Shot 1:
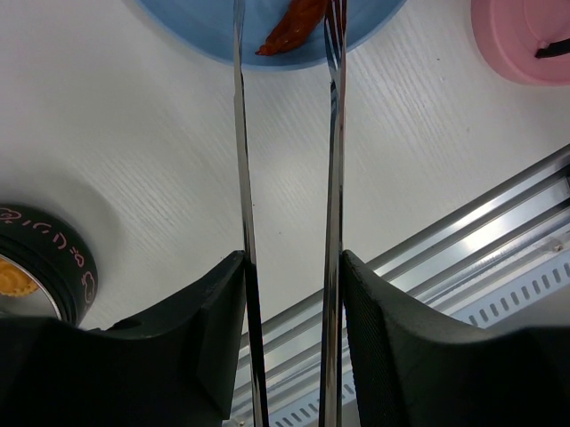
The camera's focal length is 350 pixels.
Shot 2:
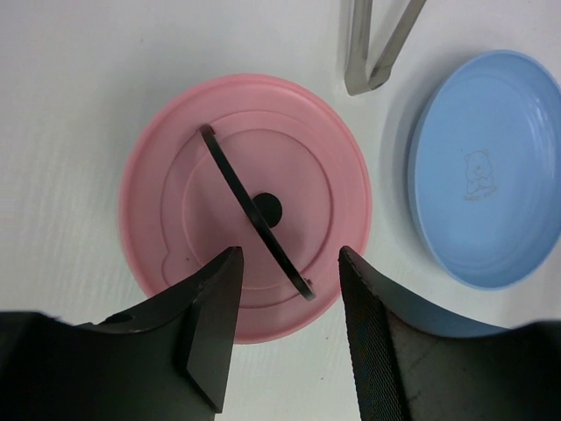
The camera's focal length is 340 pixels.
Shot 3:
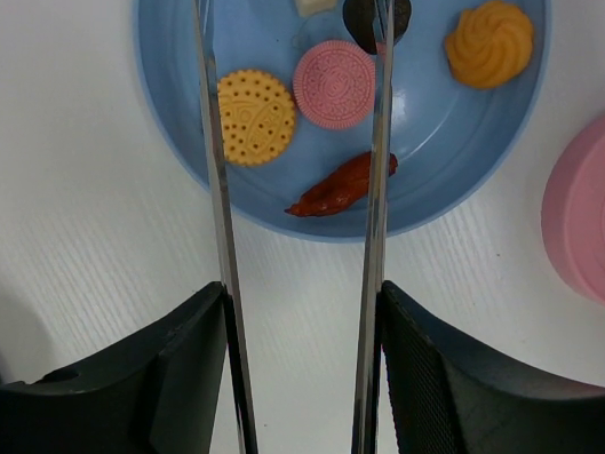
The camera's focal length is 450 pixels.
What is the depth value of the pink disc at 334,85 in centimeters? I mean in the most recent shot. About 23.0 cm from the camera.
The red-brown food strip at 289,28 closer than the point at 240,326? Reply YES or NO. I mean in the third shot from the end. NO
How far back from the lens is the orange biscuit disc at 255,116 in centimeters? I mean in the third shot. Roughly 22.5 cm.
